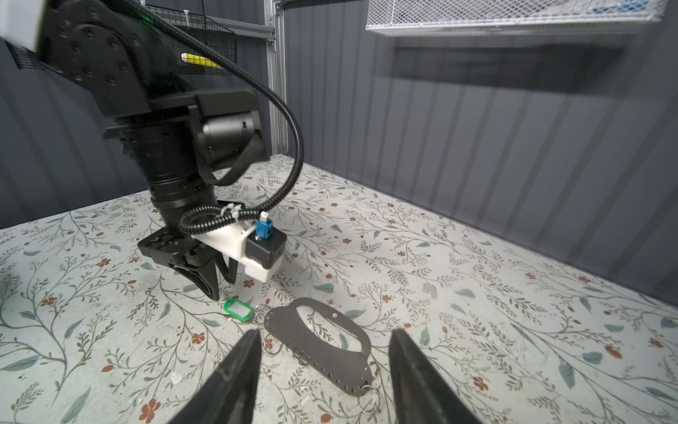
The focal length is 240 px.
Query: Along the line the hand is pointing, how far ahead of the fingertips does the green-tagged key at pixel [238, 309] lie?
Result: Approximately 17.9 centimetres.
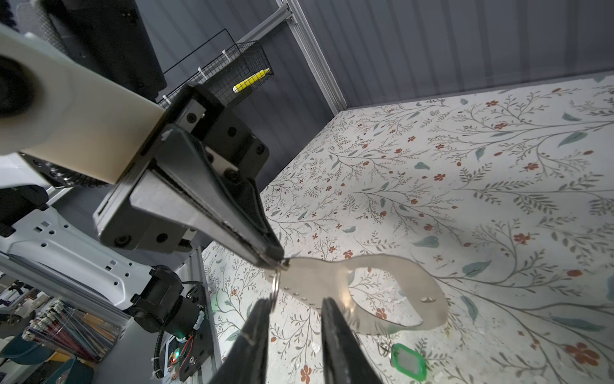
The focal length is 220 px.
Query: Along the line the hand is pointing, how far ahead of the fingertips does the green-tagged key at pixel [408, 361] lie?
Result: Approximately 6.5 centimetres.
